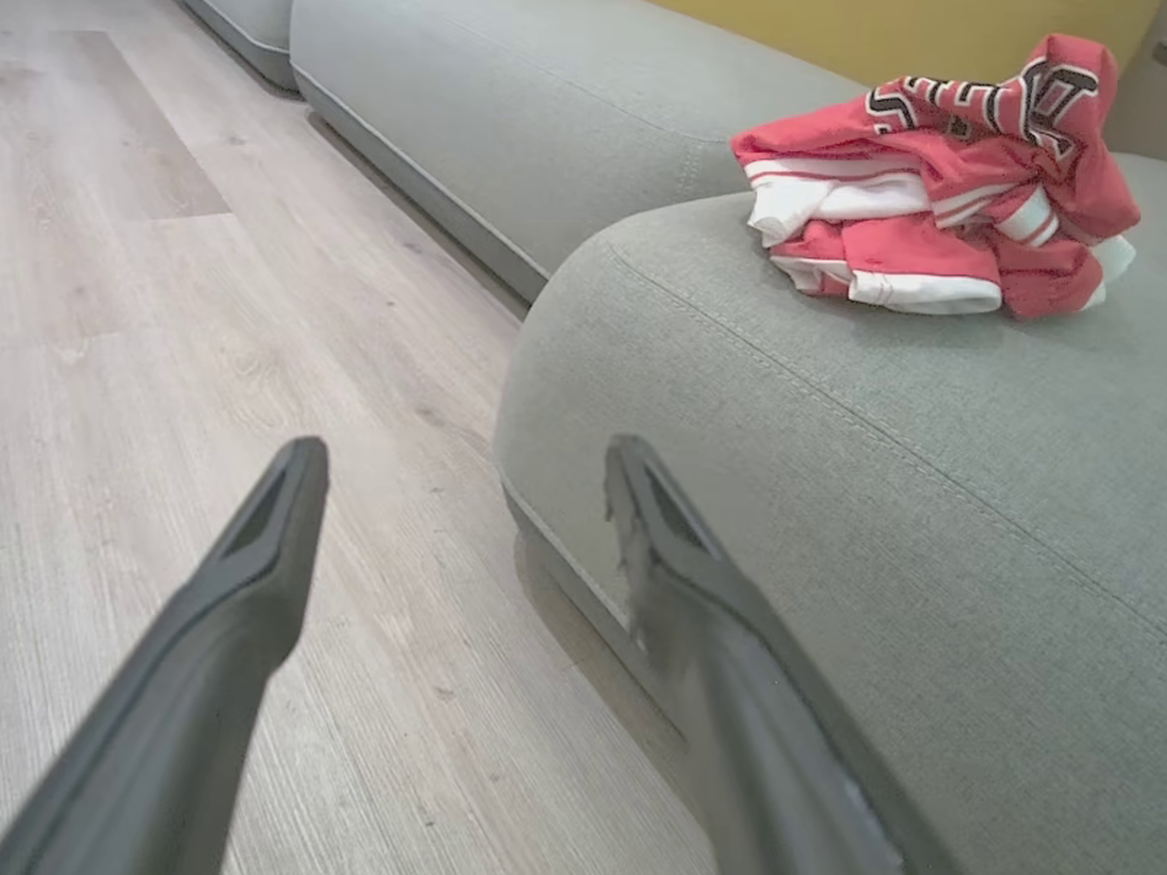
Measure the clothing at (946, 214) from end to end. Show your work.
Real size ≈ 14.6 cm
Edge pixels: (917, 75), (968, 313)
Size in the image = √((968 - 917)² + (313 - 75)²) = 243 px
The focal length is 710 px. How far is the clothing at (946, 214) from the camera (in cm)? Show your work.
Depth = focal length · real size / size in the image = 710 · 14.6 / 243 = 42.7 cm
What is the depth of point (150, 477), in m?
0.711
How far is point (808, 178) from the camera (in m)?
0.447
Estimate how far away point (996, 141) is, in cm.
39.0
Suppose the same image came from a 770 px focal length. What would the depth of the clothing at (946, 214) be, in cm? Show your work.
Depth = focal length · real size / size in the image = 770 · 14.6 / 243 = 46.3 cm
